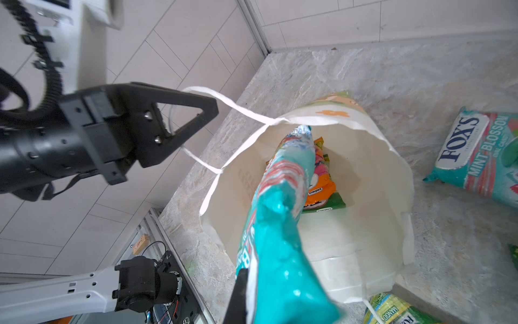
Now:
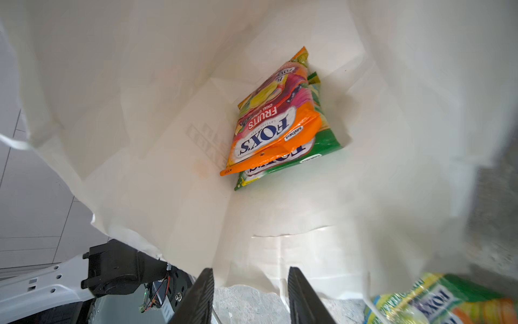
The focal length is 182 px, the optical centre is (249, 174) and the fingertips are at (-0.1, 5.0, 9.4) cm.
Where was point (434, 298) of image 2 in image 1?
[404, 320]
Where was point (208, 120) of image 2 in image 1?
[249, 169]
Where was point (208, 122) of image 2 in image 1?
[249, 170]
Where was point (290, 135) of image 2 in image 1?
[313, 192]
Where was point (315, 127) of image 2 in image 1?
[331, 190]
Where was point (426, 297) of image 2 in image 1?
[400, 320]
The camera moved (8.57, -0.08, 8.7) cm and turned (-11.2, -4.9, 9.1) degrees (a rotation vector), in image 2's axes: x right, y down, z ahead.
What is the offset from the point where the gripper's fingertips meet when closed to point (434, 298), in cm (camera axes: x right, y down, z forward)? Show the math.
In image 1: (404, 320)
Lens distortion: small, but non-square pixels can throw off triangulation
Depth by eye ≈ 14.0 cm
Right of the camera ≈ 14.3 cm
Down from the camera ≈ 8.9 cm
From the fingertips = (right, down, depth) - fingertips = (14.3, 8.9, 14.0) - (-0.1, 5.0, 9.4) = (14.4, 3.9, 4.6) cm
Between the fingers? no
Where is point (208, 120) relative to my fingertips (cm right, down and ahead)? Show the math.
In image 1: (249, 169)
Lens distortion: small
Corrected for the turn = (249, 169) rotated by (11.2, 4.9, -9.1) degrees = (261, 132)
Disparity in x = 261 - 208 = 53 px
Pixels from centre = 261 - 249 = 12 px
Depth = (focal length × move right - pixels from centre × move ahead) / disparity = (182 × 8.57 - 12 × 8.7) / 53 = (1559.74 - 104.4) / 53 = 1455.34 / 53 = 27.5 cm
Right of the camera ≈ -6.2 cm
Down from the camera ≈ -7.6 cm
From the fingertips = (right, down, depth) - fingertips = (-6.2, -7.6, 27.5) - (-0.1, 5.0, 9.4) = (-6.1, -12.6, 18.1) cm
Between the fingers? no
